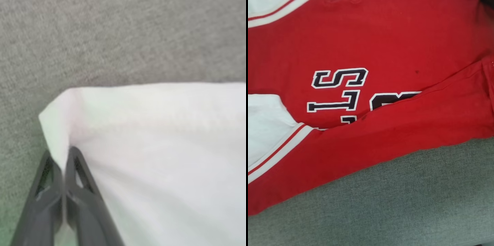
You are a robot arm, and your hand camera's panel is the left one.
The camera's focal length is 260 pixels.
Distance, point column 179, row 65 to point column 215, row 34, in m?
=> roughly 0.026 m
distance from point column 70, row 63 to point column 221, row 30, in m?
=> roughly 0.083 m
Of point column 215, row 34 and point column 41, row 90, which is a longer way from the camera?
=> point column 215, row 34
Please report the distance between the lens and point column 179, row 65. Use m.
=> roughly 0.143 m
